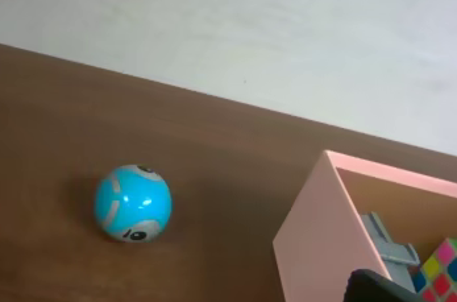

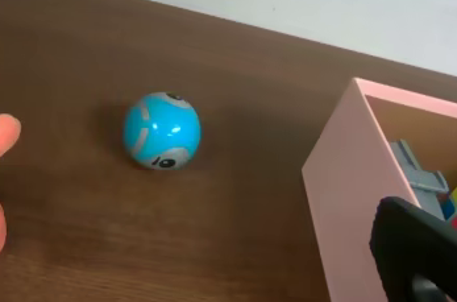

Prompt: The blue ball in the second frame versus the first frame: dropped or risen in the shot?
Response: risen

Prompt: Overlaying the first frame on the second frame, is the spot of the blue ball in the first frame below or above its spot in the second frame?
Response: below

